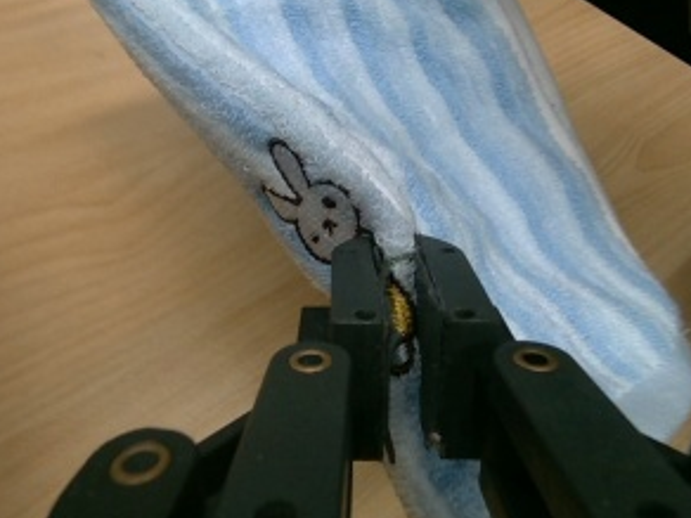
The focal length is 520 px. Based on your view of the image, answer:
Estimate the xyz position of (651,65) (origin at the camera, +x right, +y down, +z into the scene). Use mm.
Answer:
(194, -123, 323)

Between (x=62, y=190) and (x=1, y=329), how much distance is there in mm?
65

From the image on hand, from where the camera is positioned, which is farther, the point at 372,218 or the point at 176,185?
the point at 176,185

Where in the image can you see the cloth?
(455,119)

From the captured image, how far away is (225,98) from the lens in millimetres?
110

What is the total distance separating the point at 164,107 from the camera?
0.249m

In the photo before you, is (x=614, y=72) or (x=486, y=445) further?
(x=614, y=72)

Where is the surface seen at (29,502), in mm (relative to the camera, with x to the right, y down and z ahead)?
(-92, 71, 148)

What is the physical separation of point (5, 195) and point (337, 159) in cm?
17.3

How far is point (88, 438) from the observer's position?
0.160 meters

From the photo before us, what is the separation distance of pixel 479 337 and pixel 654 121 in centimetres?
27.7

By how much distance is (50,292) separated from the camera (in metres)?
0.187

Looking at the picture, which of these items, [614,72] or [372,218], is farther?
[614,72]

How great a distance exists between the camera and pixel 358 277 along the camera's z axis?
3.54 inches

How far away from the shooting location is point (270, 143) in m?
0.110

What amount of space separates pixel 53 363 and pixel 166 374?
1.51 inches

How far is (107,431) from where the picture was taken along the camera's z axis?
162mm

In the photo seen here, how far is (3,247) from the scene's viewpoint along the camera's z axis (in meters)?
0.195
